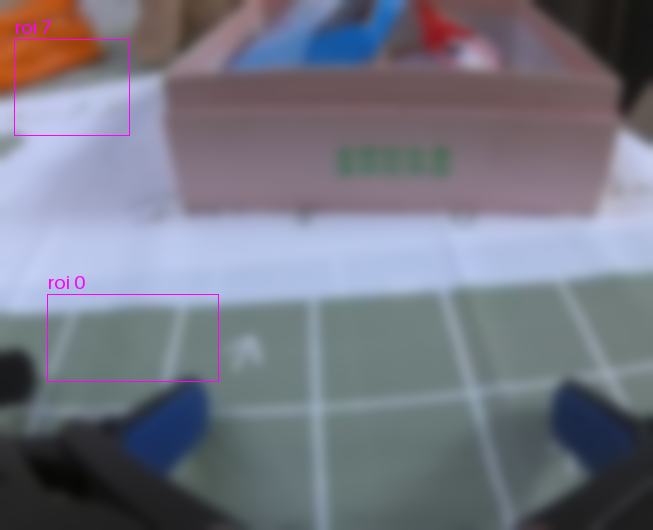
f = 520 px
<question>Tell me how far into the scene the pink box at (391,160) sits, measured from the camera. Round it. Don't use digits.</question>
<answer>twenty-two centimetres</answer>
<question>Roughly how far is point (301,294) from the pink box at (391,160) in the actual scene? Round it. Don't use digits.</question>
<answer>seven centimetres</answer>
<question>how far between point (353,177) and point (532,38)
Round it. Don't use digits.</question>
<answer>nineteen centimetres</answer>
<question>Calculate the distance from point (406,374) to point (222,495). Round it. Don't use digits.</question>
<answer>seven centimetres</answer>
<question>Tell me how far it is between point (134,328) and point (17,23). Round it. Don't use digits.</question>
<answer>forty-six centimetres</answer>
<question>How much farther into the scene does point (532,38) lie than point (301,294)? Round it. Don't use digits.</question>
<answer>eleven centimetres</answer>
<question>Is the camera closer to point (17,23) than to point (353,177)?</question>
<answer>no</answer>
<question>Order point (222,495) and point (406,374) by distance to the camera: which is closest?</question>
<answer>point (222,495)</answer>
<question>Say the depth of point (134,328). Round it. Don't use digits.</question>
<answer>nineteen centimetres</answer>
